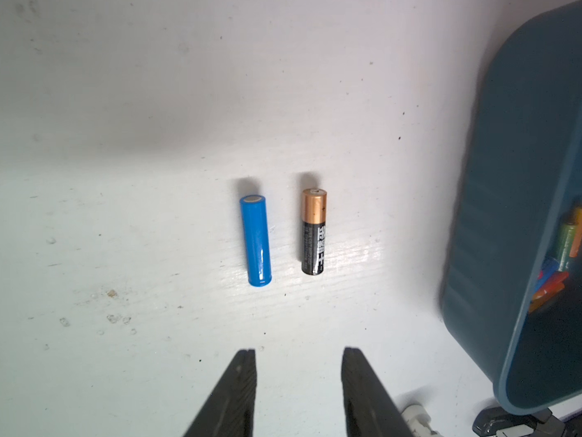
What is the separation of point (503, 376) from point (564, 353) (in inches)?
4.52

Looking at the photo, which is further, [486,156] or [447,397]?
[447,397]

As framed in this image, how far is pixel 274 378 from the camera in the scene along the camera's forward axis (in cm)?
20.6

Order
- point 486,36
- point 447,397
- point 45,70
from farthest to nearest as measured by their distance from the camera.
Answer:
point 447,397 → point 486,36 → point 45,70

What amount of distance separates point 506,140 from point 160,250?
19.3 centimetres

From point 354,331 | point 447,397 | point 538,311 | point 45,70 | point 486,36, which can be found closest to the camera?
point 45,70

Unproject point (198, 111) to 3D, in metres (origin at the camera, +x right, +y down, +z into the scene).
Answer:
(-0.044, -0.048, 0.133)

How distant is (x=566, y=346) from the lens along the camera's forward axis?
223 millimetres

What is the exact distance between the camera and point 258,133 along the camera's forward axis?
0.468ft

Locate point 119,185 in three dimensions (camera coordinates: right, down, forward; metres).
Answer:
(-0.083, -0.015, 0.137)

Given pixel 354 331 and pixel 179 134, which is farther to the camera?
pixel 354 331

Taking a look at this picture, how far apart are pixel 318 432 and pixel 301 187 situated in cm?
20.4

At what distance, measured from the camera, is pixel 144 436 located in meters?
0.196

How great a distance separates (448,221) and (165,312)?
0.641 feet

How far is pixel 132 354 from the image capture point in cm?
17.1

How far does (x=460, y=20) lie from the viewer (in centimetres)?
14.5

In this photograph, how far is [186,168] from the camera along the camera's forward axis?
0.141 metres

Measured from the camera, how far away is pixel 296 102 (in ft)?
0.463

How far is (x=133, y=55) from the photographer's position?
119 millimetres

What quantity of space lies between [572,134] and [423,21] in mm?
87

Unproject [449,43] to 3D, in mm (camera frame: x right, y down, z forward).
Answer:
(90, -93, 148)

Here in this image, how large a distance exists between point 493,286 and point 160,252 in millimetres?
190

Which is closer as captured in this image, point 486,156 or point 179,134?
point 179,134
